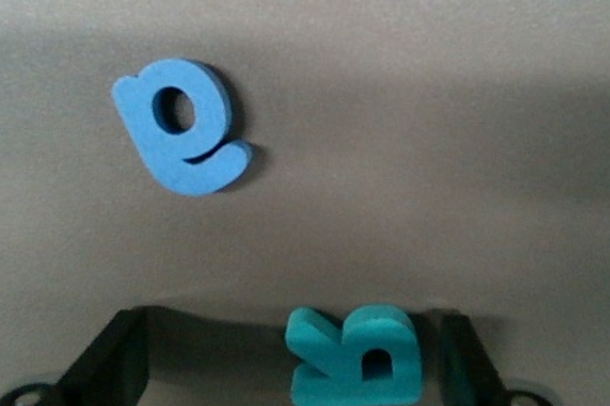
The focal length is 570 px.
### After releasing the blue letter located at (182, 124), which way in the camera image should the wrist move to get to the teal letter located at (358, 358), left or right?
right

### Printed on a clear overhead transparency and flipped over, which side of the teal letter located at (358, 358) would the blue letter located at (182, 124) show up on, left or right?
right

